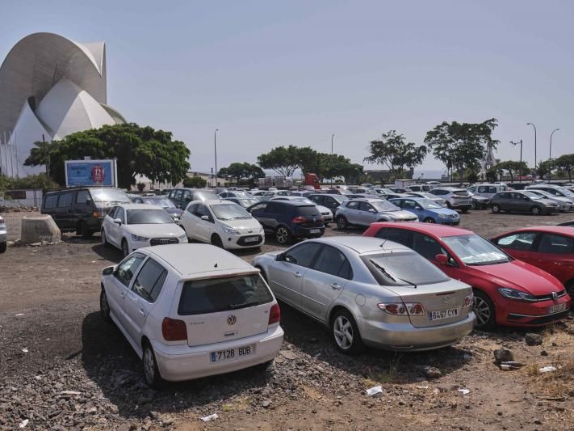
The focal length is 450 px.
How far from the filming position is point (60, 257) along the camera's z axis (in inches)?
495

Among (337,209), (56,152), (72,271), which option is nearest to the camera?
(72,271)

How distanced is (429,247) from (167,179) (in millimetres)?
48973

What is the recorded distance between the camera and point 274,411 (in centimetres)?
444

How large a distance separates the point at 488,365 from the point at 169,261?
4.14 metres

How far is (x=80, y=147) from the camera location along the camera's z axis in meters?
48.6

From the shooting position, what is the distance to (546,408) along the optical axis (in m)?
4.26

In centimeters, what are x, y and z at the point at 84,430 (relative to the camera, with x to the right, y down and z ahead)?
(-183, 194, 403)

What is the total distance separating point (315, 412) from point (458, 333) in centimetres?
224

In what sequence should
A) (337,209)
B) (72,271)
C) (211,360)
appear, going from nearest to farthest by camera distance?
1. (211,360)
2. (72,271)
3. (337,209)

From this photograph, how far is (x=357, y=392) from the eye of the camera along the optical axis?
15.9 feet

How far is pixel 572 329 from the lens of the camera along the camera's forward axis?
6.89m

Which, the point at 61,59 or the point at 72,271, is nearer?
the point at 72,271

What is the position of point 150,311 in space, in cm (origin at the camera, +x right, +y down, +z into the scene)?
(-145, 102, 474)

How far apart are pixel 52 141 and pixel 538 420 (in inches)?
2936

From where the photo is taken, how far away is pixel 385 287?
216 inches

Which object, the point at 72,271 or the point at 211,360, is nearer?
the point at 211,360

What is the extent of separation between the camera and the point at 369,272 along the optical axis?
5.72 metres

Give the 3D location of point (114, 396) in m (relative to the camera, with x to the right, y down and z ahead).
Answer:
(-1.81, 1.89, 4.67)

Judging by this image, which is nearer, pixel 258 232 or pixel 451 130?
pixel 258 232

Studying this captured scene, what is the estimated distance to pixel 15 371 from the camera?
5.13m

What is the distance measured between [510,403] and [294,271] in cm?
338

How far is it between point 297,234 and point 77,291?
7872 mm
